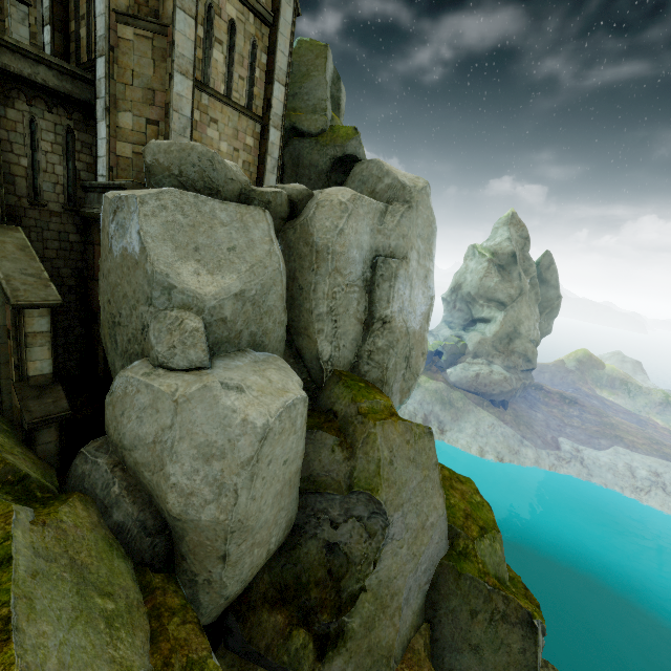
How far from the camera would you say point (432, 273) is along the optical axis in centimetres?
1633

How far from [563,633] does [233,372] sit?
4190 centimetres

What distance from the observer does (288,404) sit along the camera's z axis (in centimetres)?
805

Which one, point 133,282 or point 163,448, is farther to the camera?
point 133,282

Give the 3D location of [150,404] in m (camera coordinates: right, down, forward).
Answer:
(-4.19, 1.55, 7.59)

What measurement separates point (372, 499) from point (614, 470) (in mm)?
46296

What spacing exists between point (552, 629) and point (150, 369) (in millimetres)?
42867

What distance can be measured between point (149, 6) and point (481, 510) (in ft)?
70.0

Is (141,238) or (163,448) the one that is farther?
(141,238)

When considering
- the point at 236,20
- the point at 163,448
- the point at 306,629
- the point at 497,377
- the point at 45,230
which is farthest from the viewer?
the point at 497,377

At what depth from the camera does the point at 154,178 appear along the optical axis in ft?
33.0

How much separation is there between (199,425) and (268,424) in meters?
1.50

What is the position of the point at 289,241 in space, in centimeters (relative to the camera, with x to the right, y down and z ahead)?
(-162, -334, 1195)

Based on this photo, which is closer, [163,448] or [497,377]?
[163,448]

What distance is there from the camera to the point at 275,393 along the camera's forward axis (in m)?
8.20

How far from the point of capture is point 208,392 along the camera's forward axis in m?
7.57

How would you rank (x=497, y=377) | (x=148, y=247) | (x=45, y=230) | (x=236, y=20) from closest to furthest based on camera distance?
(x=148, y=247)
(x=45, y=230)
(x=236, y=20)
(x=497, y=377)

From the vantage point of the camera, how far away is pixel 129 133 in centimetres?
1070

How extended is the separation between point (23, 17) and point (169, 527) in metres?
25.9

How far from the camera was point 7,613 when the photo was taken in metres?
4.17

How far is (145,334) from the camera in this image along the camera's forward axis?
8.48m

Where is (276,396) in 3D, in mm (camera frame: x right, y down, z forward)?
(-1428, 1478, 8086)

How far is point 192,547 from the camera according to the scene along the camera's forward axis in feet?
24.4
